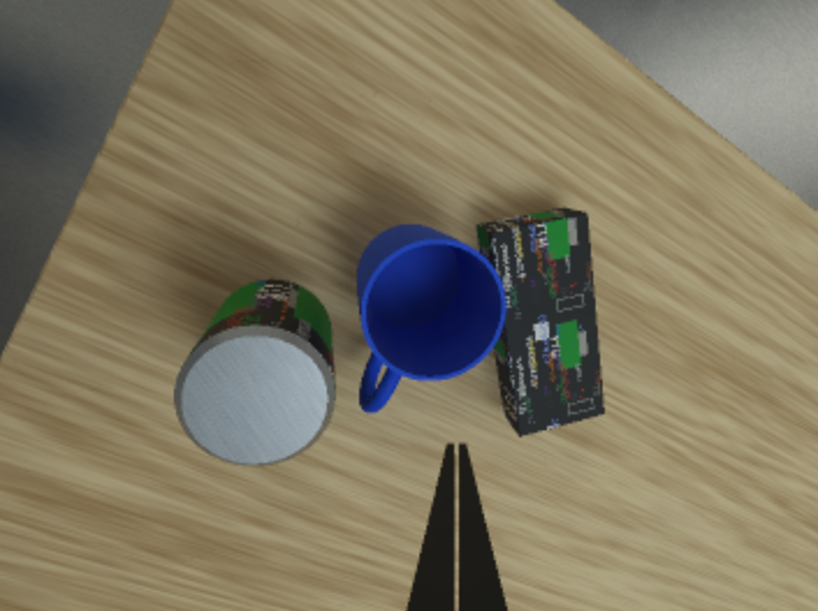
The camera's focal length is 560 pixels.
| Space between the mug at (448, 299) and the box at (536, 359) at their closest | 1.2 cm |
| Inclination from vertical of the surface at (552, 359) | 90 degrees |
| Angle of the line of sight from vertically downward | 17 degrees |
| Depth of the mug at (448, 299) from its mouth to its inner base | 8.6 cm |
